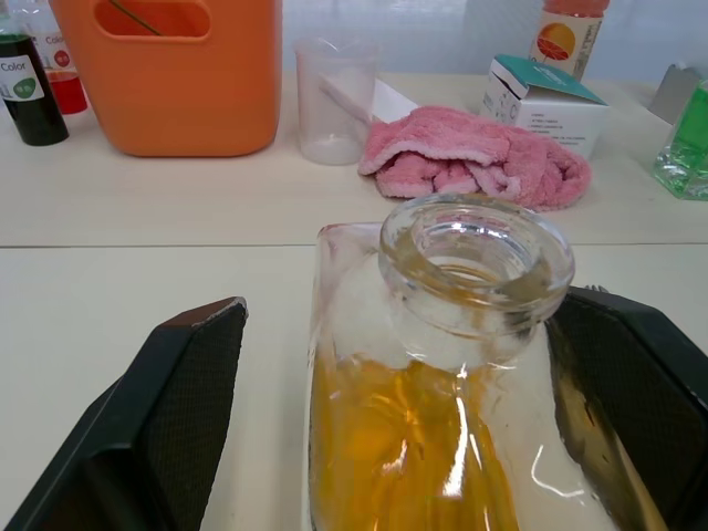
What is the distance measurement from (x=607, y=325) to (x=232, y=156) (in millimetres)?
355

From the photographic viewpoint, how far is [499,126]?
1.179 feet

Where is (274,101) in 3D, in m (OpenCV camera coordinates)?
(-0.065, -0.142, 0.377)

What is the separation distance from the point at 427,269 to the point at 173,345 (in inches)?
1.81

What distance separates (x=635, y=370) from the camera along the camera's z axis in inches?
2.72

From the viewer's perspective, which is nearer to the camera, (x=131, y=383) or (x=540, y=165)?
(x=131, y=383)

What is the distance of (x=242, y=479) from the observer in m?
0.17

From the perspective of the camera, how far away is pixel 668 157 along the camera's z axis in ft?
1.22

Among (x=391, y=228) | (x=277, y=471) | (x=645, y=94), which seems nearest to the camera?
(x=391, y=228)

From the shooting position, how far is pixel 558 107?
1.224ft

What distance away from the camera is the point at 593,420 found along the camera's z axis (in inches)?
2.75

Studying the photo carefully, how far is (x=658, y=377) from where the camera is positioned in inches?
2.53

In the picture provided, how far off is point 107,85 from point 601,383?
37.6cm

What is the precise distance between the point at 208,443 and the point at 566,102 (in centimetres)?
40.5

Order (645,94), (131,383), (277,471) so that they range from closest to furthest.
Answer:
(131,383) → (277,471) → (645,94)

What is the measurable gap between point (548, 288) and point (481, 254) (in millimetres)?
15

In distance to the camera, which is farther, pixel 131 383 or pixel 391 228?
pixel 391 228

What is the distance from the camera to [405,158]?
336 mm

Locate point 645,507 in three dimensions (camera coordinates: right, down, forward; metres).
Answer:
(0.044, 0.036, 0.064)

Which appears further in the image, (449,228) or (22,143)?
(22,143)

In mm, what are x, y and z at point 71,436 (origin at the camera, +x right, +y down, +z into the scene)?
(-39, 24, 60)

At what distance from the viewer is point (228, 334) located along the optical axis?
0.09 meters

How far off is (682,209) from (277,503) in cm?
37.4
